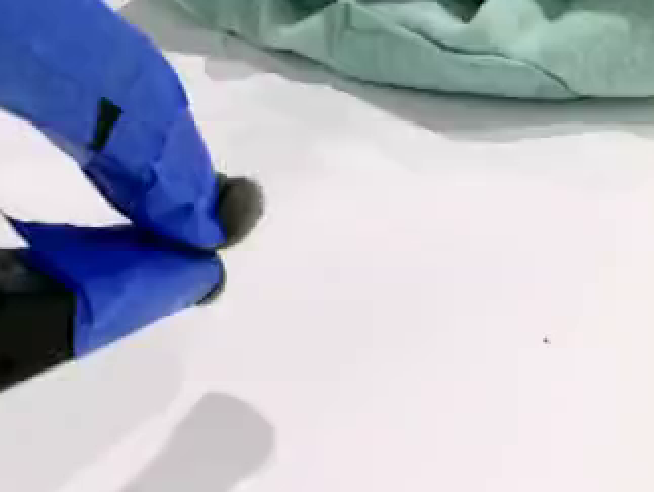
**Question:** Distance, pixel [379, 51] to pixel [590, 75]? I need it in meters.
**Answer:** Approximately 0.028 m

**Question:** Distance, pixel [539, 227] to pixel [414, 177]? I need it in meters.
**Answer:** Approximately 0.019 m

**Question:** Distance, pixel [499, 343] to pixel [462, 347]? I need it in meters.
**Answer:** Approximately 0.004 m

**Question:** What's the distance from my viewpoint to pixel [499, 343]? I need it in meters.
**Answer:** Approximately 0.086 m

**Question:** Depth of pixel [414, 177] from the viewer? I need it in meters.
**Answer:** Approximately 0.108 m

